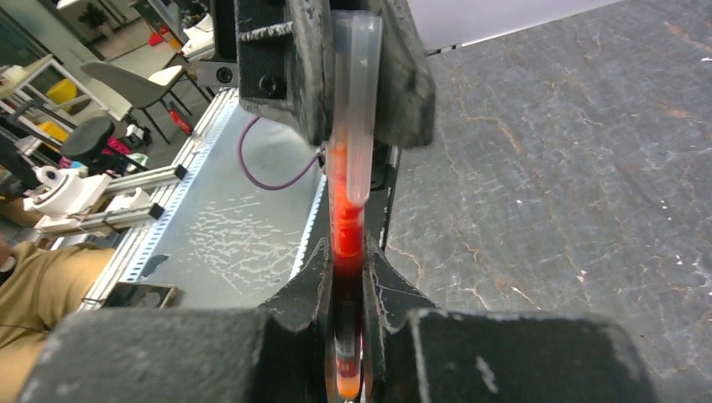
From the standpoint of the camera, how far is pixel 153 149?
10.144 ft

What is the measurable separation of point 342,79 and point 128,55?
6.29m

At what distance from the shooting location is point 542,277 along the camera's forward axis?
36.1 cm

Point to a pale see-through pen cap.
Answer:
[360, 109]

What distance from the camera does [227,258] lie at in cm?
57.5

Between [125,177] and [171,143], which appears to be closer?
[125,177]

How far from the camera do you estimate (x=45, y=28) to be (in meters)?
4.62

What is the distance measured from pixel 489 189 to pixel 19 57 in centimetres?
586.7

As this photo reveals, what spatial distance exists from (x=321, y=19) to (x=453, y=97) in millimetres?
549

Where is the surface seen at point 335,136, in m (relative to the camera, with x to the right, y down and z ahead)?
(-0.005, -0.016, 0.090)

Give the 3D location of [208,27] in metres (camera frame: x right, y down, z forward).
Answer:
(-0.518, -0.625, 1.284)

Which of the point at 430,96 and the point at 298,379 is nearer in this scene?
the point at 298,379

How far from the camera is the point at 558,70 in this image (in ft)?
1.73

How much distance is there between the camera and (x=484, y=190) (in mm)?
454

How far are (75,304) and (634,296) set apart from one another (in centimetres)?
97.2

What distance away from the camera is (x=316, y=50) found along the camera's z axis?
84 millimetres

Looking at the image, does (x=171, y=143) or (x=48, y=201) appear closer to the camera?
(x=48, y=201)

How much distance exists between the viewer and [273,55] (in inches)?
4.99
